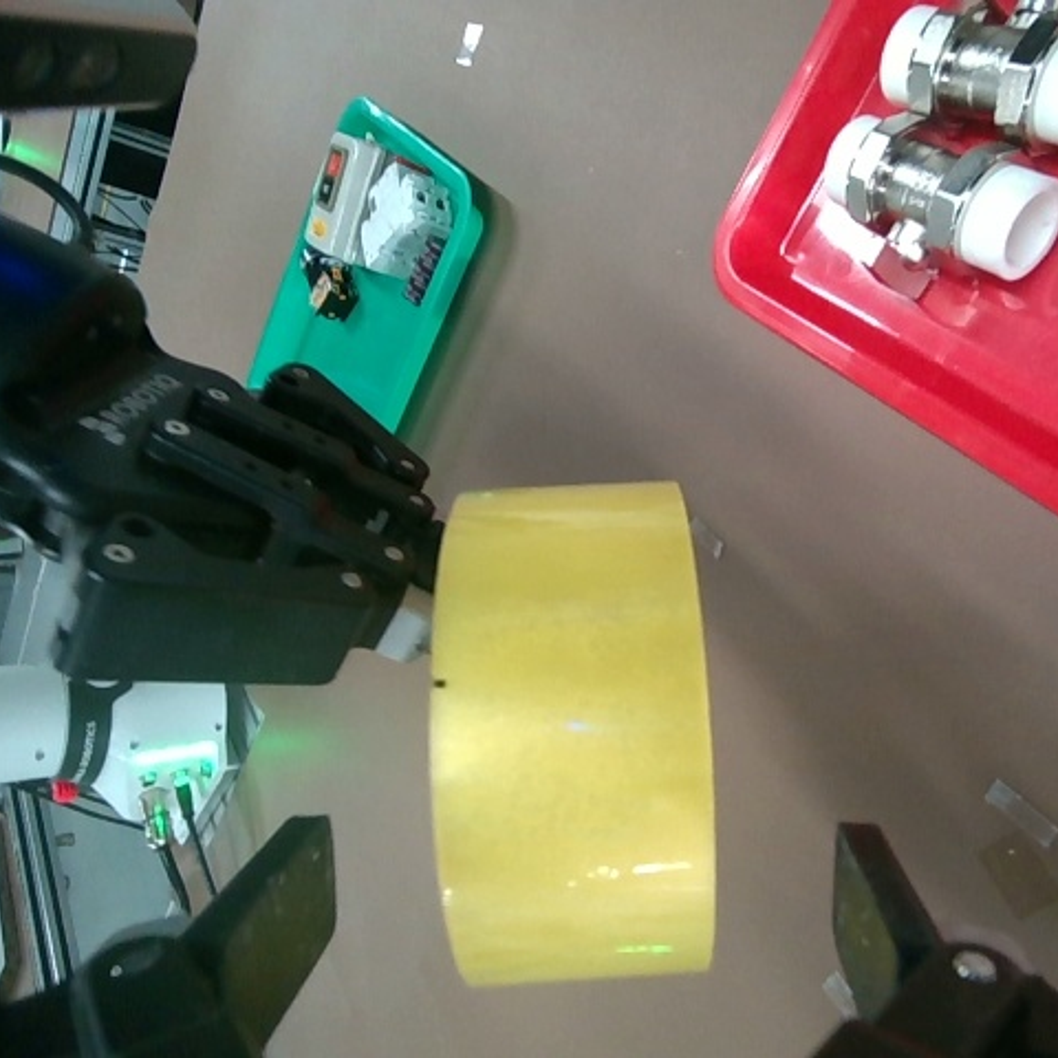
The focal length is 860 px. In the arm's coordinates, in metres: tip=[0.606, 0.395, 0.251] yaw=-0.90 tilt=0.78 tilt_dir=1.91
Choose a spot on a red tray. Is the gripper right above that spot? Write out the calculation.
Red tray: at (1048, 375)
Where the gripper would land: (592, 843)
Gap right in the picture ≈ 0.010 m
Gap up in the picture ≈ 0.145 m
Picture right, in the arm's axes = (cos(yaw), sin(yaw)) = (cos(-0.90), sin(-0.90)) = (0.622, -0.783)
Picture up, in the arm's axes = (-sin(yaw), cos(yaw)) = (0.783, 0.622)
Move = gap right × picture right + gap up × picture up = 0.010 × (0.622, -0.783) + 0.145 × (0.783, 0.622) = (0.120, 0.082) m
Goal = tip + move = (0.606, 0.395) + (0.120, 0.082) = (0.726, 0.477) m
Distance to move = √(0.120² + 0.082²) = 0.145 m
Lined up (within 0.02 m)? 0.145 ≥ 0.02, so no
